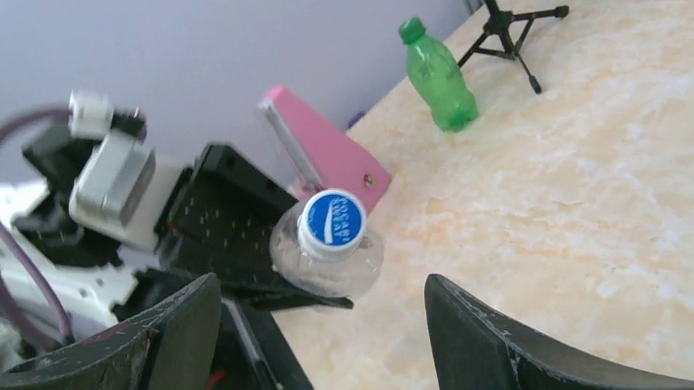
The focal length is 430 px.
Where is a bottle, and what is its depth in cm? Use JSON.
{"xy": [434, 72], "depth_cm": 53.5}
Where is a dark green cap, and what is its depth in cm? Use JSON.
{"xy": [411, 30], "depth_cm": 51.5}
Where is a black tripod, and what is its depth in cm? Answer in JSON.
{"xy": [501, 18], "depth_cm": 58.2}
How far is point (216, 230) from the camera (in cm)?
27.8
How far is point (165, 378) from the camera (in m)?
0.096
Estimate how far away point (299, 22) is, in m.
0.754
